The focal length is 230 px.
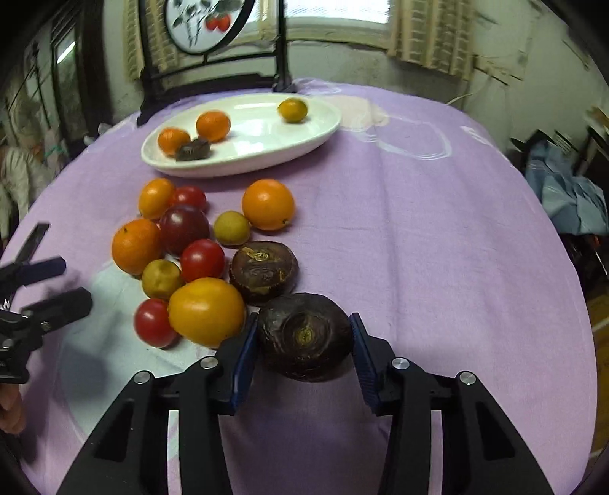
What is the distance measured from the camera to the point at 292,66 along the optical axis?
77.8 cm

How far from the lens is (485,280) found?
0.141 meters

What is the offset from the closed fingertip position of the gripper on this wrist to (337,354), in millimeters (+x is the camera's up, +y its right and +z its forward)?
(-7, 13, -29)

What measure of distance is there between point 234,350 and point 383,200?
169 millimetres

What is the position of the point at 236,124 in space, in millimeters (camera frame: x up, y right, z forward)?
(201, -103, 298)

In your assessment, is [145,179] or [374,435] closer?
[374,435]

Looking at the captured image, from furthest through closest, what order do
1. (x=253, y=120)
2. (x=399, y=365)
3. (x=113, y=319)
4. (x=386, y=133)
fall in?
(x=253, y=120)
(x=386, y=133)
(x=113, y=319)
(x=399, y=365)

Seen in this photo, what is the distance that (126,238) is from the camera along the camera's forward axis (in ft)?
0.423

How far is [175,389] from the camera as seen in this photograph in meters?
0.063

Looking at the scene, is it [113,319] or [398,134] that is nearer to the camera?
[113,319]

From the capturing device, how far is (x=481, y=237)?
0.544 ft

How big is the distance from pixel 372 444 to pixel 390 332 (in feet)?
0.216

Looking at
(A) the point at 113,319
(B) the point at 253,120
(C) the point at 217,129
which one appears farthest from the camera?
(B) the point at 253,120

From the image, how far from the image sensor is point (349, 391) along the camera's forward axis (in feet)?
0.353

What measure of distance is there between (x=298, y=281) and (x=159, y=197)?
0.136 m

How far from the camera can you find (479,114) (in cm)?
70.1

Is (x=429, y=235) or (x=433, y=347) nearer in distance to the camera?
(x=433, y=347)

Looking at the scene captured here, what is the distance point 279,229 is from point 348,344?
0.103 metres

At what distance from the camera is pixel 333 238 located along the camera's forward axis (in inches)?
6.67

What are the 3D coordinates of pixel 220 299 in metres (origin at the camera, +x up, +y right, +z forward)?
(-0.019, -0.041, 0.106)

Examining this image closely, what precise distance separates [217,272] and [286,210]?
64mm

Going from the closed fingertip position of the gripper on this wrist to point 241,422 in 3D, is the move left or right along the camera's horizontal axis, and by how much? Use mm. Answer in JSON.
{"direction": "left", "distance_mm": 35}

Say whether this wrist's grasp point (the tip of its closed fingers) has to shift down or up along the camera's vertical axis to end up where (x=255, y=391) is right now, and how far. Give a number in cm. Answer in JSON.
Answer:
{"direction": "down", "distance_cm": 3.3}

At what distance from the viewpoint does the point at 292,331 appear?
0.332 ft

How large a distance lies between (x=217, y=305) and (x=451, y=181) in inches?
10.00

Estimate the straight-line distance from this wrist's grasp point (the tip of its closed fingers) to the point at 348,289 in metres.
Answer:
0.035

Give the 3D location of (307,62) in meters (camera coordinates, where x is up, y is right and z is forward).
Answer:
(0.859, 0.007, 0.754)
